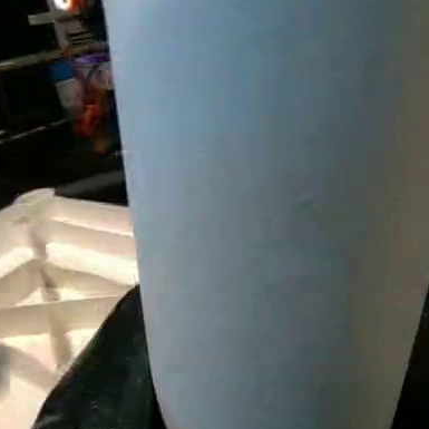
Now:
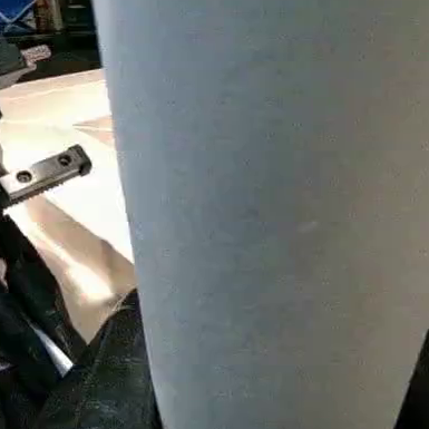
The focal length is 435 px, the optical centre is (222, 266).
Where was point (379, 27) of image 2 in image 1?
out of view
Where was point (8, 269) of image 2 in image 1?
out of view
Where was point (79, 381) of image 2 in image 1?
on the gripper
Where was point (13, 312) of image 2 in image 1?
out of view
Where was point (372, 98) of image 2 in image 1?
out of view
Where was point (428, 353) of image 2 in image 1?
on the gripper
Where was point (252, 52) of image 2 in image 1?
out of view
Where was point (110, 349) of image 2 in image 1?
on the gripper
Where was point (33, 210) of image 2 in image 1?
out of view
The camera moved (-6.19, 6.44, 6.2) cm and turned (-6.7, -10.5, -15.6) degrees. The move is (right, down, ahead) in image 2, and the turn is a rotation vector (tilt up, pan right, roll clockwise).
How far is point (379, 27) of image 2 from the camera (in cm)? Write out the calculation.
Match in image 1: out of view, so can't triangulate
Depth ≈ 3.7 cm
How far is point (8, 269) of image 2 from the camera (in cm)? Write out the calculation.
Match in image 1: out of view, so can't triangulate
Depth ≈ 17.5 cm
